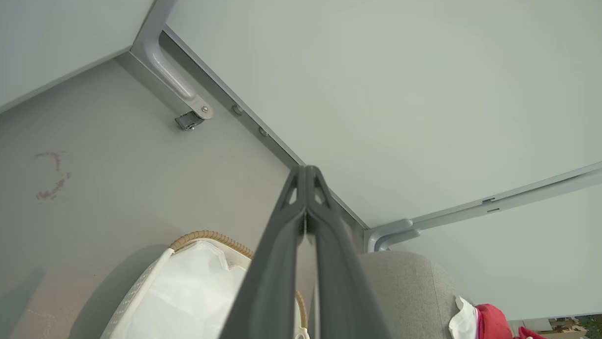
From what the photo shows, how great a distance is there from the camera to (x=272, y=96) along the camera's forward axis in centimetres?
63.1

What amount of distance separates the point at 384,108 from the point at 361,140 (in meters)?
0.113

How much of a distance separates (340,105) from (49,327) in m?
0.664

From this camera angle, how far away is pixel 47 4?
0.227m

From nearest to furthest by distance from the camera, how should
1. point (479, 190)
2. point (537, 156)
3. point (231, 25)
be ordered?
point (231, 25), point (537, 156), point (479, 190)

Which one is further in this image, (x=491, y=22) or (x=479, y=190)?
(x=479, y=190)

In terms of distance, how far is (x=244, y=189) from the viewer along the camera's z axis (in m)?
0.655

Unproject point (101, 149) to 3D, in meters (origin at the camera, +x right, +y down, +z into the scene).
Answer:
(-0.373, -0.037, 0.435)

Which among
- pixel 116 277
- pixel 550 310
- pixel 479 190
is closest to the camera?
pixel 116 277

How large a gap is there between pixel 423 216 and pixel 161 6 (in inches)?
36.34

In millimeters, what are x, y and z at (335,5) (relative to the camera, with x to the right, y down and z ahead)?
(70, -328, 462)

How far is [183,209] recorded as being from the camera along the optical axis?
51.4 cm

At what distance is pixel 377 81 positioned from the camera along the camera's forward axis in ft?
1.809

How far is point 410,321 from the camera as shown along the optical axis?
0.489 m

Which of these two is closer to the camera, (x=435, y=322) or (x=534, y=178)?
(x=435, y=322)

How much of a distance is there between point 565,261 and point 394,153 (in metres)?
0.829

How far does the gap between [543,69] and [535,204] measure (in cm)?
45.1

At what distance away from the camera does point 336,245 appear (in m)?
0.070

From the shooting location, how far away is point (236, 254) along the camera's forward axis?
1.372 ft

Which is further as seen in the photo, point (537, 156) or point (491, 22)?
point (537, 156)

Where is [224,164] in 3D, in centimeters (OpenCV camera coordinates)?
(-20.0, -1.6, 63.8)

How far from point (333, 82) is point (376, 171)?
0.311m

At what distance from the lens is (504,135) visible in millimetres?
582
